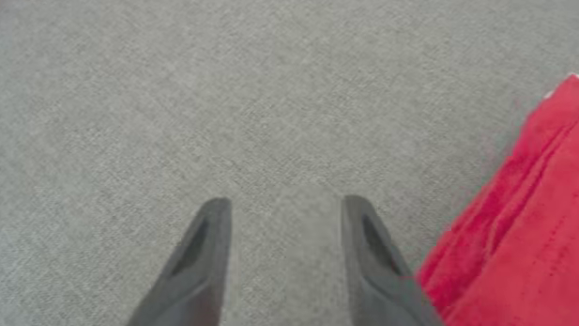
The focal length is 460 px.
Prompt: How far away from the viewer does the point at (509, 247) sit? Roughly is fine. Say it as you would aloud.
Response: Twelve centimetres

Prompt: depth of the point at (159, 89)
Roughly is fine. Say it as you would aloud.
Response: Twenty-two centimetres

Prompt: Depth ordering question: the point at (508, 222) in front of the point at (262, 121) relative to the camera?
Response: Yes

